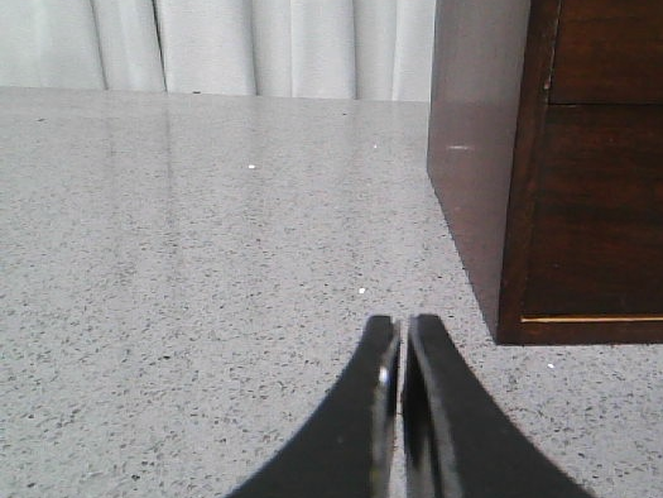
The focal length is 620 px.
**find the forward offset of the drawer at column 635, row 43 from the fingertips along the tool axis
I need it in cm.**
15.3 cm

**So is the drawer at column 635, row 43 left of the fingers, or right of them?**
right

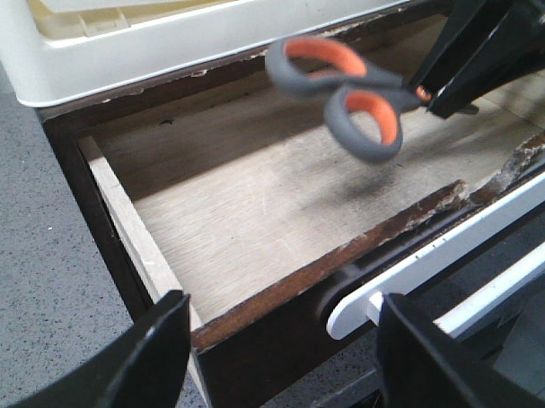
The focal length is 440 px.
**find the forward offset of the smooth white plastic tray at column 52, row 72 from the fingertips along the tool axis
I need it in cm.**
12.4 cm

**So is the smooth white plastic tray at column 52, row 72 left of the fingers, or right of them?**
left

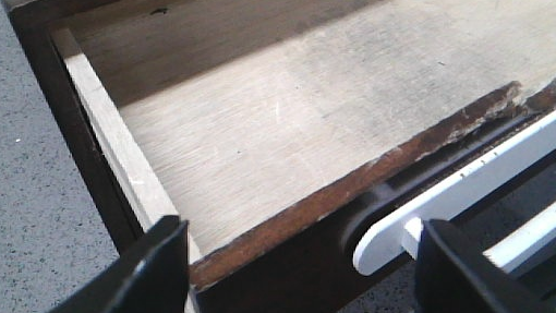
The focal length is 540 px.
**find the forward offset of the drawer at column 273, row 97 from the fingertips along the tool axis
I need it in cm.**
19.0 cm

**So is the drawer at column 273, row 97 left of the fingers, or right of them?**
left

